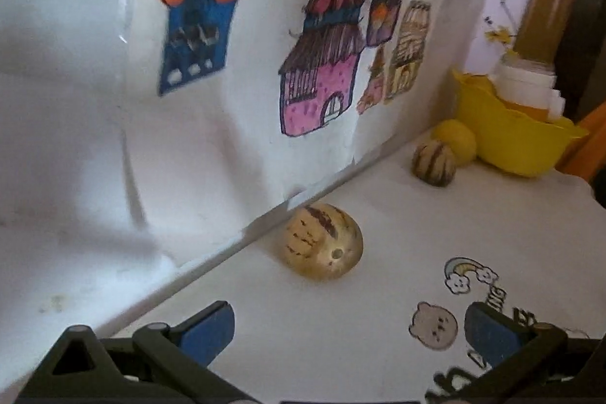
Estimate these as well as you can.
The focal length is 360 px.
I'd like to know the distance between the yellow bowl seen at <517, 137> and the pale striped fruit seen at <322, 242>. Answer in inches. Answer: 13 inches or so.
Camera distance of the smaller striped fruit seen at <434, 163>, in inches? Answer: I'd say 15 inches.
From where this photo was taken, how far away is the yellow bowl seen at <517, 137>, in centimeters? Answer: That's 42 centimeters.
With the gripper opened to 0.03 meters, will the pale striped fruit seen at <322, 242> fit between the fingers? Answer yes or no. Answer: No.
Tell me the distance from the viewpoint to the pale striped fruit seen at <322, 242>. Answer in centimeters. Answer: I'd estimate 21 centimeters.
